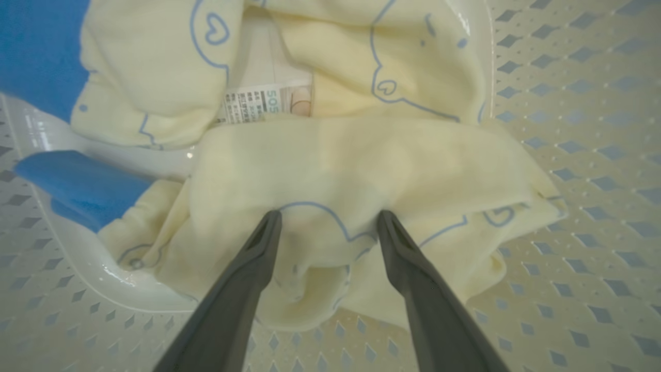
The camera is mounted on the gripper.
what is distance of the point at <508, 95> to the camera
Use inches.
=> around 6.0 inches
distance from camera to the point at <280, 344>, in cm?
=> around 13.6 centimeters
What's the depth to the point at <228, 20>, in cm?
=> around 9.7 centimeters
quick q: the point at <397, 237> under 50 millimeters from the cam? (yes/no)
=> no
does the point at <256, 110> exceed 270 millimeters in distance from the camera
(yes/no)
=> no
